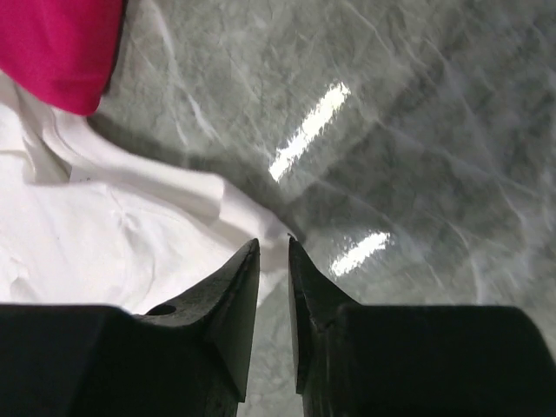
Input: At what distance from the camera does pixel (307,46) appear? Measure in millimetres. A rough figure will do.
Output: 119
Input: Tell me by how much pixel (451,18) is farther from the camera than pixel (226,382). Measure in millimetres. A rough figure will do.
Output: 25
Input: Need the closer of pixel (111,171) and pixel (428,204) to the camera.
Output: pixel (428,204)
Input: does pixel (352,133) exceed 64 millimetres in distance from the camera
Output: Yes
